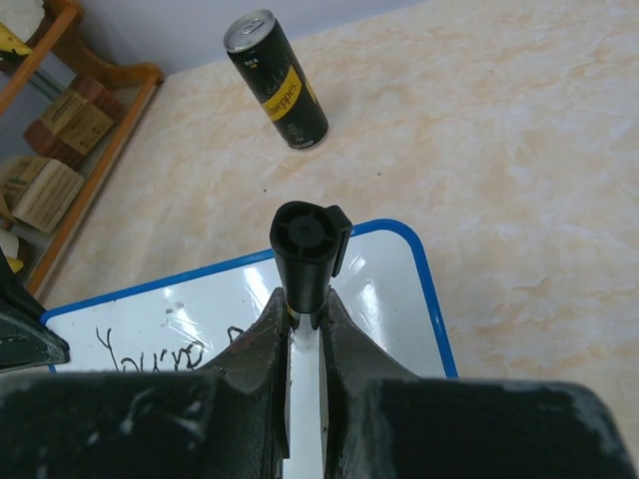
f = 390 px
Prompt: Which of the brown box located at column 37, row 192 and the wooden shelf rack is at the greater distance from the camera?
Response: the wooden shelf rack

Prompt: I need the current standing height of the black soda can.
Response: 0.149 m

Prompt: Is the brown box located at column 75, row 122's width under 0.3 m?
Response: yes

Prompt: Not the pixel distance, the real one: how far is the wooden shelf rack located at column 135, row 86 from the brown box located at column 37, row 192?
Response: 0.264 m

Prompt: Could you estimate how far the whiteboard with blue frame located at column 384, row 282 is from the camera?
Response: 0.209 m

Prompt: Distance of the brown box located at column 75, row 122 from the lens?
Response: 0.612 m

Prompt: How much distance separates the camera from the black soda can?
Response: 0.345 m

